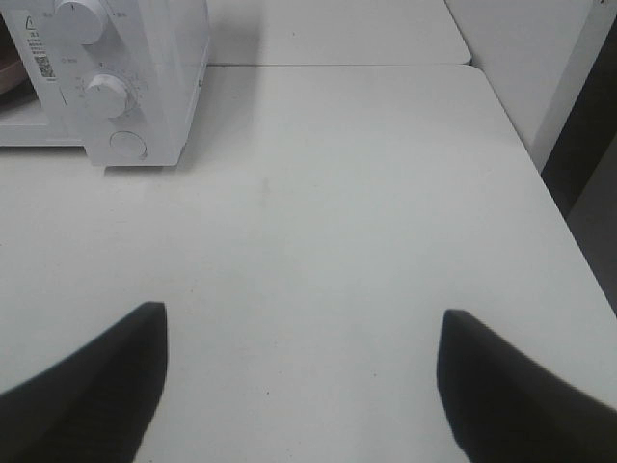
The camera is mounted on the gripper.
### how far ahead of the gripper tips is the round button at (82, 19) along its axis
11.8 in

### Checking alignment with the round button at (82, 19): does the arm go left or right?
left

